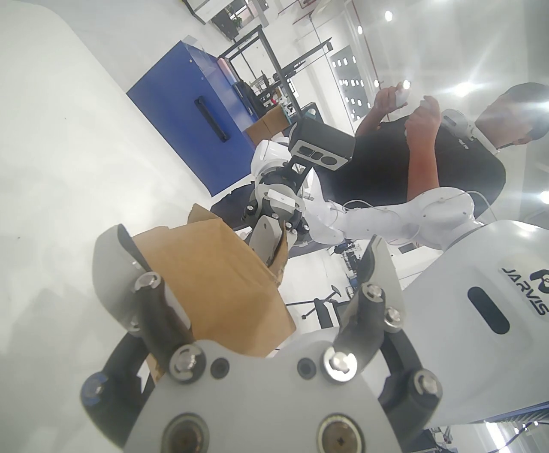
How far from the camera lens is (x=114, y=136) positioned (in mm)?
416

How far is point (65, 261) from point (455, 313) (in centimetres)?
56.2

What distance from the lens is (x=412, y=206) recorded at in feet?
1.58

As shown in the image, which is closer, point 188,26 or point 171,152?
point 171,152

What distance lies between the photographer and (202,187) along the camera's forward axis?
2.106ft

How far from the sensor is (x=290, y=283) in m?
2.90

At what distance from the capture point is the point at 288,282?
9.526 feet

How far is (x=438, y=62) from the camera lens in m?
4.02

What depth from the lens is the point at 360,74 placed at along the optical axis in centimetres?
554.0

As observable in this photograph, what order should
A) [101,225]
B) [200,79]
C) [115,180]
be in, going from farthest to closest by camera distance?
[200,79] > [115,180] > [101,225]

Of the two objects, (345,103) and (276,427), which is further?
(345,103)

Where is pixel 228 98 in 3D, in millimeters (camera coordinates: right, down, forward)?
(-141, -467, 739)

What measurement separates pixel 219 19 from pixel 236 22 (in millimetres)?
487

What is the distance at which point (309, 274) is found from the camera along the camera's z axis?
3826 millimetres

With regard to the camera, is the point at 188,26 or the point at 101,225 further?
the point at 188,26

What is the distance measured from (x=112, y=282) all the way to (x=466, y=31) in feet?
20.63

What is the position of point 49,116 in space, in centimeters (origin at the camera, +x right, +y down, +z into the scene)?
(-35.8, -18.1, 30.7)

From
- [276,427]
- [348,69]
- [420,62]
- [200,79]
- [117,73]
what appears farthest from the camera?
[348,69]

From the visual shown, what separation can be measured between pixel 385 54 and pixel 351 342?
747.0 centimetres

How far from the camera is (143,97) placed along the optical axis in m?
0.56

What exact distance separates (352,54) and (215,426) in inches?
300.65

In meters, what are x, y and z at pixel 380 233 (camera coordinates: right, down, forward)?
(0.299, 0.020, 0.535)

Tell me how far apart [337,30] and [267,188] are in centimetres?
782.4
